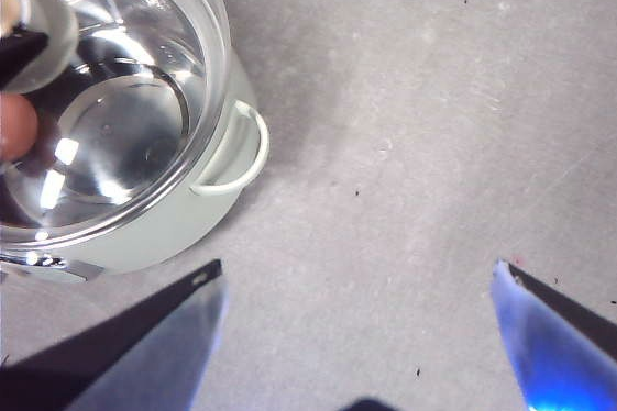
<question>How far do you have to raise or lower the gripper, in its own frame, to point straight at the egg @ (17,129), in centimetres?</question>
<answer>Down: 3.5 centimetres.</answer>
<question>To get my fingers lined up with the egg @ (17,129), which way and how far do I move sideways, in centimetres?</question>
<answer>Left: 27.1 centimetres.</answer>
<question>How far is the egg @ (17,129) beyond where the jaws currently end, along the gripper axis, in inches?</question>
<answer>10.4 inches.</answer>
